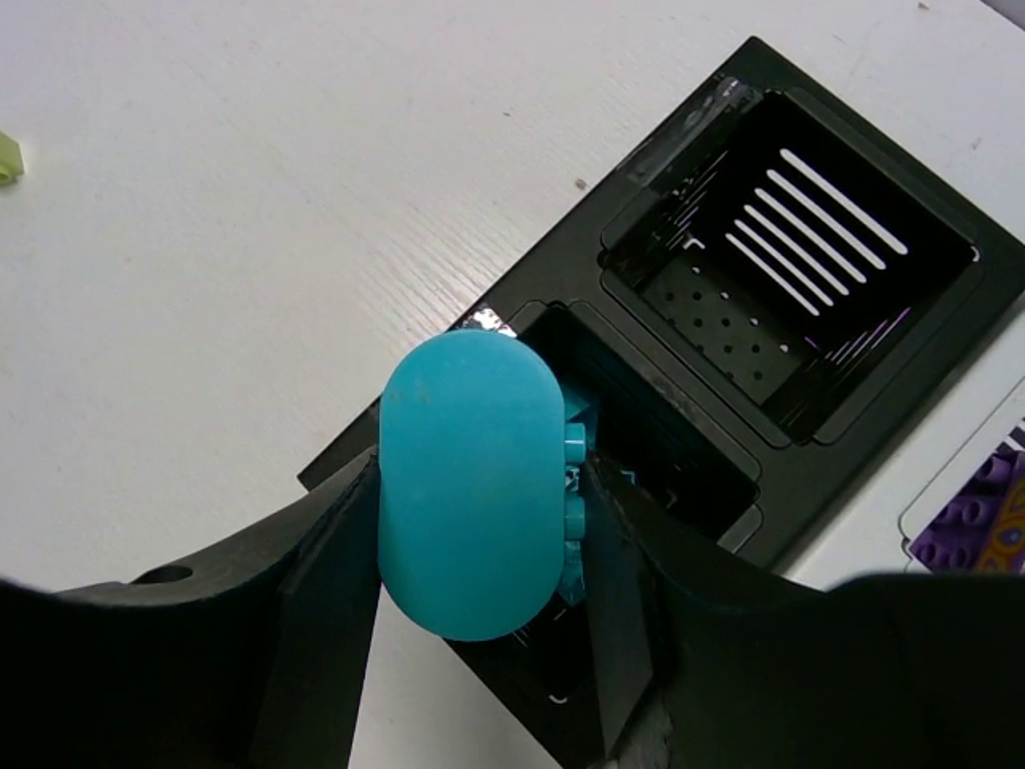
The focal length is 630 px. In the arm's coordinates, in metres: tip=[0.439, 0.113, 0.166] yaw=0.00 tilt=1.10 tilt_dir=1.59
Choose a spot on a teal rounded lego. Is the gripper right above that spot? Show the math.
Teal rounded lego: at (470, 481)
Spot straight below the gripper: (486, 463)
Offset right in the image ≈ -0.002 m
Offset up in the image ≈ -0.006 m
Image right, in the arm's axes = (cos(yaw), sin(yaw)) = (cos(0.00), sin(0.00)) = (1.000, 0.000)
Image up, in the arm's axes = (-sin(yaw), cos(yaw)) = (0.000, 1.000)
Move = offset right × image right + offset up × image up = -0.002 × (1.000, 0.000) + (-0.006) × (0.000, 1.000) = (-0.002, -0.006) m
Target = tip + move = (0.439, 0.113) + (-0.002, -0.006) = (0.437, 0.107) m
Distance to move = √((-0.002)² + (-0.006)²) = 0.006 m
Lined up (within 0.02 m)? 0.006 < 0.02, so yes
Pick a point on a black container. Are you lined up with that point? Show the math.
Black container: at (569, 282)
Spot straight below the gripper: (486, 463)
Offset right in the image ≈ 0.021 m
Offset up in the image ≈ 0.052 m
Image right, in the arm's axes = (cos(yaw), sin(yaw)) = (cos(0.00), sin(0.00)) = (1.000, 0.000)
Image up, in the arm's axes = (-sin(yaw), cos(yaw)) = (0.000, 1.000)
Move = offset right × image right + offset up × image up = 0.021 × (1.000, 0.000) + 0.052 × (0.000, 1.000) = (0.021, 0.052) m
Target = tip + move = (0.439, 0.113) + (0.021, 0.052) = (0.460, 0.165) m
Distance to move = √(0.021² + 0.052²) = 0.056 m
Lined up (within 0.02 m)? 0.056 ≥ 0.02, so no
